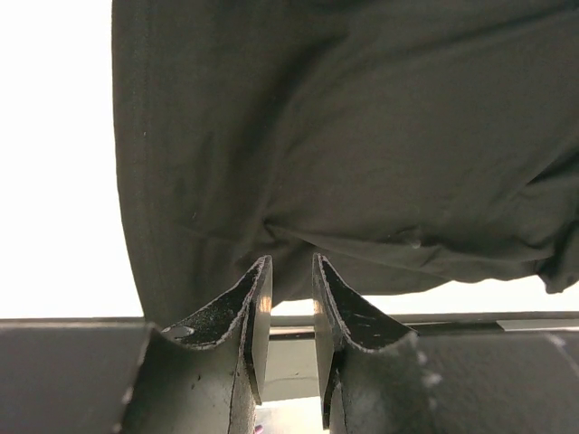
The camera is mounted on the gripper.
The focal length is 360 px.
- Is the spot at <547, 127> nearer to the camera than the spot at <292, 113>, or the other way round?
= spot at <292, 113>
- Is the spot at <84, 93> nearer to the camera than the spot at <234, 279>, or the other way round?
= spot at <84, 93>
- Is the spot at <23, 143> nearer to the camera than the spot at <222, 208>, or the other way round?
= spot at <23, 143>
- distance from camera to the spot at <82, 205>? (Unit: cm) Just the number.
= 27.2
